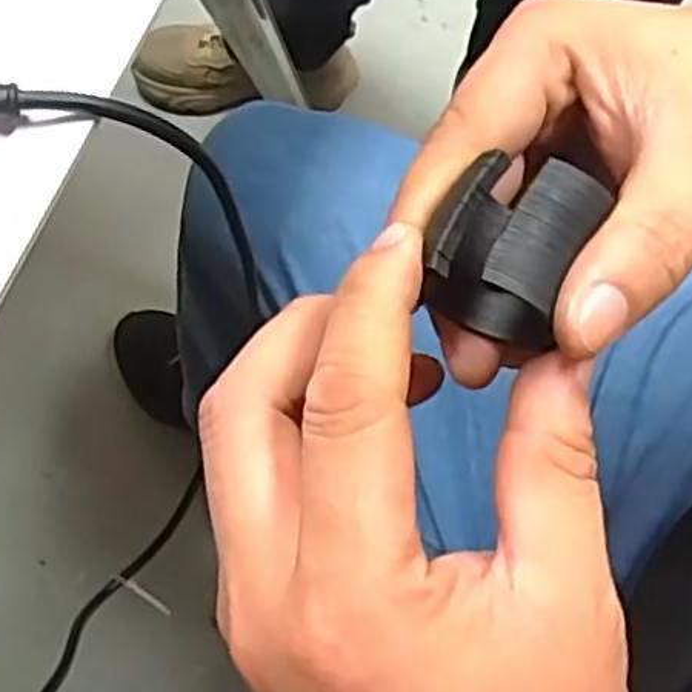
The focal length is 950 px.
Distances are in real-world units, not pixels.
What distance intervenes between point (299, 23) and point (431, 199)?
0.81m

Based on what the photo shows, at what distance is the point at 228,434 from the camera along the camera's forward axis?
0.21m

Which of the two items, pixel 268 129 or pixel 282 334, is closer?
pixel 282 334

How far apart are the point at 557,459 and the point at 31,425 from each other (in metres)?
0.84

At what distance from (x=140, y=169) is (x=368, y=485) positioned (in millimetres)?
847

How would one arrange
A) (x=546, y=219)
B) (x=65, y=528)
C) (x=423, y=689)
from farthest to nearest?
(x=65, y=528) → (x=546, y=219) → (x=423, y=689)

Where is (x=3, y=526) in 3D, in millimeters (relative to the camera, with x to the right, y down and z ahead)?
(-335, 177, 931)

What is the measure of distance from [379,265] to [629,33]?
91 mm

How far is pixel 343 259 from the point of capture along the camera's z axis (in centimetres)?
48.8

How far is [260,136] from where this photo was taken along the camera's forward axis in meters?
0.51

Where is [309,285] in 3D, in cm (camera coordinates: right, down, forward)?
(-1.9, -3.2, 49.3)

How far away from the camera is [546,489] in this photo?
0.21 m

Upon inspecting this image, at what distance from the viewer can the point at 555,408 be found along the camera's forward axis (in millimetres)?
215

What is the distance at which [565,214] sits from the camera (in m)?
0.21

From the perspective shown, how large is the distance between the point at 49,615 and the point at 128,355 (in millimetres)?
264

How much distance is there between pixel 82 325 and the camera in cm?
98.9

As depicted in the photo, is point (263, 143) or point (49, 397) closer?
point (263, 143)

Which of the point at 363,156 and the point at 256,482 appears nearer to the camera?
the point at 256,482

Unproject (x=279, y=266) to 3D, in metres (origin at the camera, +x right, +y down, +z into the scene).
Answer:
(-0.035, -0.041, 0.495)

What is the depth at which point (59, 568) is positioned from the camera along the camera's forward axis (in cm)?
94.3

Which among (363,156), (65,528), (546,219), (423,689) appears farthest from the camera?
(65,528)

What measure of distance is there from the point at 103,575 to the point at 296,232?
0.59 m

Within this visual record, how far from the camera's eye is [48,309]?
0.97 metres
